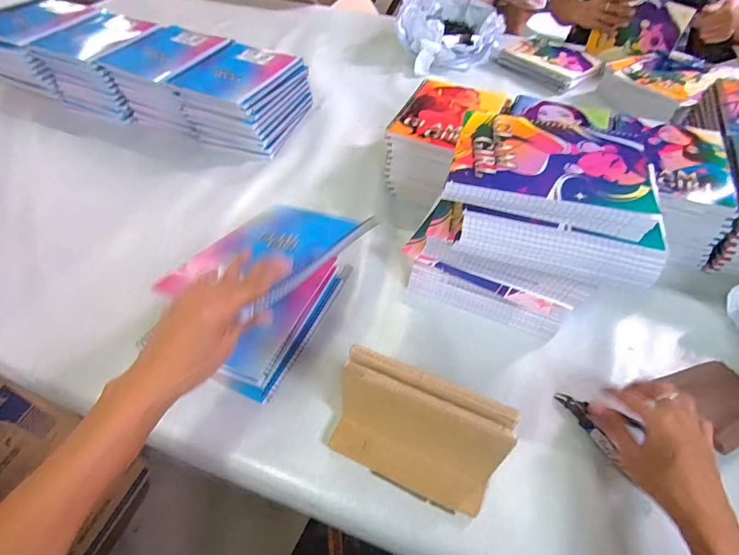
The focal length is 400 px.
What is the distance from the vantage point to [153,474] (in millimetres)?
1134

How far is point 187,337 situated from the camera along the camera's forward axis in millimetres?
318

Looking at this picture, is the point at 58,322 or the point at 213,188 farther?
the point at 213,188

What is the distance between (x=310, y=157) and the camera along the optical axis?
766mm

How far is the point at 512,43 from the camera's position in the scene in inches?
41.81

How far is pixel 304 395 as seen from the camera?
456 mm

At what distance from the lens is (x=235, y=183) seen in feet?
2.318

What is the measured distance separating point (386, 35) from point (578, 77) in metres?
0.518

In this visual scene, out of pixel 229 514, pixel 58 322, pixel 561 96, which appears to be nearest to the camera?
pixel 58 322

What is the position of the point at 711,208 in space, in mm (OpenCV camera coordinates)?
(444, -90, 517)

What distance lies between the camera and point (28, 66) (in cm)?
80.2

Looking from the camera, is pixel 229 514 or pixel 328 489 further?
pixel 229 514

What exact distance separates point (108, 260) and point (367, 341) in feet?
1.291

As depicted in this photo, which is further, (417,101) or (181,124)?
(181,124)

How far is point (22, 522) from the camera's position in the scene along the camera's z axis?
26.2cm

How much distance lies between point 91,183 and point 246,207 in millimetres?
246

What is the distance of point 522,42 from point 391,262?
863mm

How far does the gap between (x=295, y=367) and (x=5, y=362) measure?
361 millimetres

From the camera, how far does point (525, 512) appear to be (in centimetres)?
38.5

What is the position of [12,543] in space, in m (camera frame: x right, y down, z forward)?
(-0.228, 0.170, 0.255)

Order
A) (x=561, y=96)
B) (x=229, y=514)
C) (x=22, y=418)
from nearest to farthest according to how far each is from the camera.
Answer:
(x=22, y=418) < (x=561, y=96) < (x=229, y=514)

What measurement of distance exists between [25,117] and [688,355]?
50.26 inches

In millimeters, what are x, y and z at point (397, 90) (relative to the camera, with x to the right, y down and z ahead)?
(65, -435, 931)
